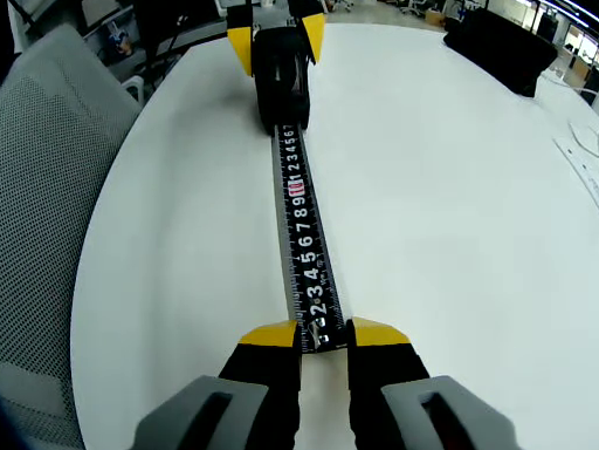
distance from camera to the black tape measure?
13.9 centimetres.

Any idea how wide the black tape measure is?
2.5 centimetres.

